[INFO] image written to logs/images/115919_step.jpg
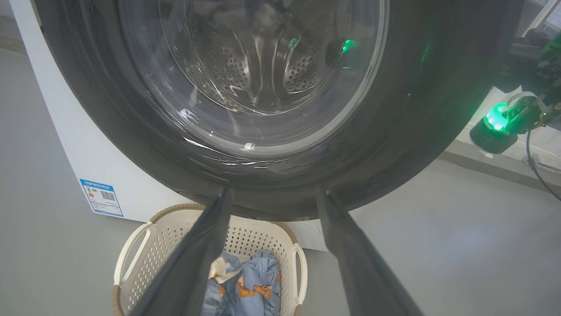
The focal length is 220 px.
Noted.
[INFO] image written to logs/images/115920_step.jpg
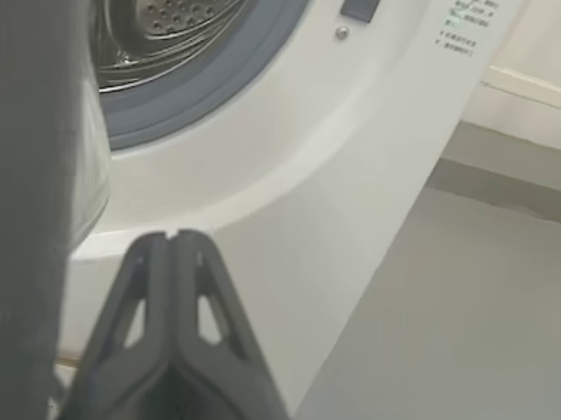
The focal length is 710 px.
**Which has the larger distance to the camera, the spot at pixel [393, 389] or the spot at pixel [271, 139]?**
The spot at pixel [393, 389]

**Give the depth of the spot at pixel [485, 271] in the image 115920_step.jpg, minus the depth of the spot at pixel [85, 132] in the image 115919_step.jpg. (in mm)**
837 millimetres

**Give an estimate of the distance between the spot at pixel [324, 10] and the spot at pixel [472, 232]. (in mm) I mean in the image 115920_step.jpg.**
About 888 millimetres

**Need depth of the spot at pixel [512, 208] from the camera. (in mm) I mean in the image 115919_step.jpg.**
About 1003 millimetres

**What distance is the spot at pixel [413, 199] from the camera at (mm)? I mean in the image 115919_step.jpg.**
About 860 millimetres

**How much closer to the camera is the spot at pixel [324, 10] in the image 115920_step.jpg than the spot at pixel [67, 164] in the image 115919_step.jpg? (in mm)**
134 millimetres

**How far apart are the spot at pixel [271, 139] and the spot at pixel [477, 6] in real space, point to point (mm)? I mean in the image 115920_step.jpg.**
About 155 millimetres

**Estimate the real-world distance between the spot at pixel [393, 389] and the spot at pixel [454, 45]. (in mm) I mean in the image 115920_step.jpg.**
About 528 millimetres

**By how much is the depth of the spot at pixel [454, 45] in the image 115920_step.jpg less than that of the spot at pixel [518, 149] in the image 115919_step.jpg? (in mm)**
744 millimetres

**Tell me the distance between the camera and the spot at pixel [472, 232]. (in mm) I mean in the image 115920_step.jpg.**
About 1264 millimetres

